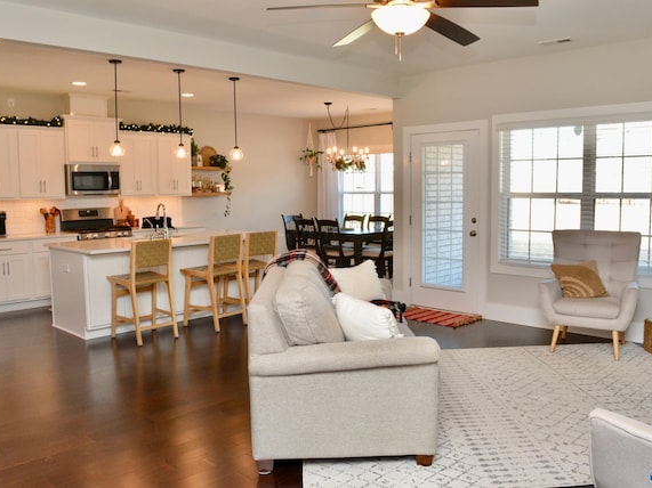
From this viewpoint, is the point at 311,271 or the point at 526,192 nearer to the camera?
the point at 311,271

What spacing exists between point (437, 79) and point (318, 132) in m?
4.85

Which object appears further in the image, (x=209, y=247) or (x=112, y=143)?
(x=112, y=143)

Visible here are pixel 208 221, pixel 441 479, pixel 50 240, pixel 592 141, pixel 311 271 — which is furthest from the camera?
pixel 208 221

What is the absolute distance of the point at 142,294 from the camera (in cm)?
601

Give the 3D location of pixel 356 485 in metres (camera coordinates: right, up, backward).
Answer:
(0.15, -1.17, -2.82)

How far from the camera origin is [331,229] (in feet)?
27.8

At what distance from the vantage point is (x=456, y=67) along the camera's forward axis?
644cm

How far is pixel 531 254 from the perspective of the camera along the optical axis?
238 inches

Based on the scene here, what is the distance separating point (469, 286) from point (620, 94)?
8.14 feet

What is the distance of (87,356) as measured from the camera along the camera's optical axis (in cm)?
509

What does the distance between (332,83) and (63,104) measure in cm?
406

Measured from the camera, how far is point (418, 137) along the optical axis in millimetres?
6877

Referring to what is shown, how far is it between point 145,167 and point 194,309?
308cm

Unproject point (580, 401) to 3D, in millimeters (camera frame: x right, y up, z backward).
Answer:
(1709, -1062, -3881)

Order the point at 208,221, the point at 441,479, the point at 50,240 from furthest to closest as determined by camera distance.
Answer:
the point at 208,221, the point at 50,240, the point at 441,479

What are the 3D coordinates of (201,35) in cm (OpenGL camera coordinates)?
(-107, 178, -499)

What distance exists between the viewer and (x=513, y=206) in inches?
243

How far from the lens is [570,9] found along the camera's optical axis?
4.30 m

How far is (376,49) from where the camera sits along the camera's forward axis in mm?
5600

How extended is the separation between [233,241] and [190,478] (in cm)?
356

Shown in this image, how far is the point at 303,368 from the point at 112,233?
5.90 m

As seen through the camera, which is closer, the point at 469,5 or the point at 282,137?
the point at 469,5
